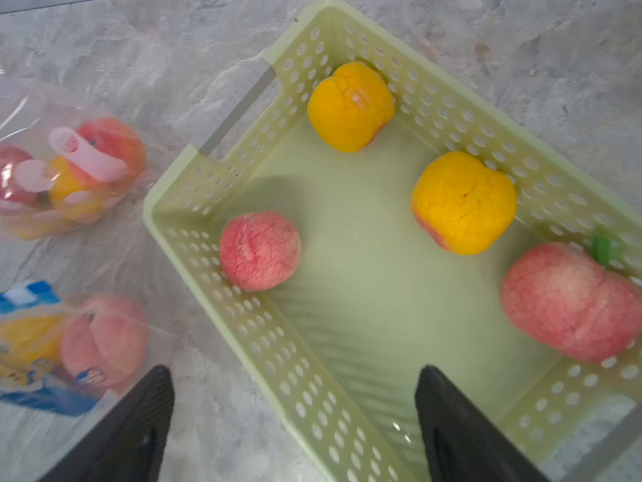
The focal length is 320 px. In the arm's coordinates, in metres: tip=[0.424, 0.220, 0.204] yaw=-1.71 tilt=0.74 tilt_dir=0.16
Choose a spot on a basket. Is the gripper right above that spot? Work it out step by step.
Basket: pixel (385, 305)
Where the gripper would land: (358, 319)
Error right in the picture ≈ 0.024 m
Error up in the picture ≈ 0.011 m
Picture right, in the arm's axes = (cos(yaw), sin(yaw)) = (cos(-1.71), sin(-1.71)) = (-0.139, -0.990)
Picture up, in the arm's axes = (-sin(yaw), cos(yaw)) = (0.990, -0.139)
Move = error right * picture right + error up * picture up = 0.024 * (-0.139, -0.990) + 0.011 * (0.990, -0.139) = (0.008, -0.025) m
New position = tip + move = (0.424, 0.220) + (0.008, -0.025) = (0.432, 0.195) m
Length of the move = sqrt(0.008^2 + (-0.025)^2) = 0.026 m
Lined up (within 0.02 m)? 0.026 >= 0.02, so no
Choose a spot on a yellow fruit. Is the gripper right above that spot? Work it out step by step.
Yellow fruit: pixel (351, 106)
Where the gripper would land: (358, 319)
Error right in the picture ≈ 0.006 m, ignoring height (the point only appears left of the landing spot because of the viewpoint)
Error up in the picture ≈ 0.152 m
Picture right, in the arm's axes = (cos(yaw), sin(yaw)) = (cos(-1.71), sin(-1.71)) = (-0.139, -0.990)
Picture up, in the arm's axes = (-sin(yaw), cos(yaw)) = (0.990, -0.139)
Move = error right * picture right + error up * picture up = 0.006 * (-0.139, -0.990) + 0.152 * (0.990, -0.139) = (0.150, -0.027) m
New position = tip + move = (0.424, 0.220) + (0.150, -0.027) = (0.574, 0.193) m
Length of the move = sqrt(0.150^2 + (-0.027)^2) = 0.152 m
Lined up (within 0.02 m)? 0.152 >= 0.02, so no
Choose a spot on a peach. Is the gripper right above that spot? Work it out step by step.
Peach: pixel (570, 303)
Where the gripper would land: (358, 319)
Error right in the picture ≈ 0.133 m
Error up in the picture ≈ 0.018 m
Picture right, in the arm's axes = (cos(yaw), sin(yaw)) = (cos(-1.71), sin(-1.71)) = (-0.139, -0.990)
Picture up, in the arm's axes = (-sin(yaw), cos(yaw)) = (0.990, -0.139)
Move = error right * picture right + error up * picture up = 0.133 * (-0.139, -0.990) + 0.018 * (0.990, -0.139) = (-0.001, -0.134) m
New position = tip + move = (0.424, 0.220) + (-0.001, -0.134) = (0.423, 0.086) m
Length of the move = sqrt((-0.001)^2 + (-0.134)^2) = 0.134 m
Lined up (within 0.02 m)? 0.134 >= 0.02, so no
